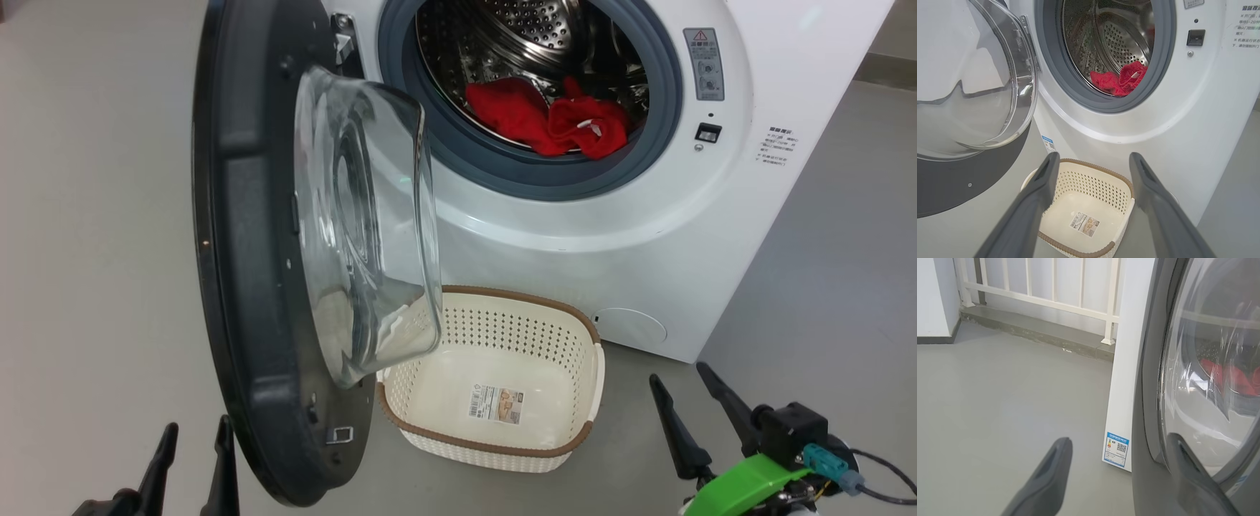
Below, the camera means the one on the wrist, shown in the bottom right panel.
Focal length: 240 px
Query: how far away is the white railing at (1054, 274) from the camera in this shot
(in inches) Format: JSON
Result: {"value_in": 48.5}
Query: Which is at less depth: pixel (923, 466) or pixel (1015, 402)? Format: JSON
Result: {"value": "pixel (923, 466)"}
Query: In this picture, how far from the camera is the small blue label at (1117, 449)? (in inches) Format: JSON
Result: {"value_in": 24.4}
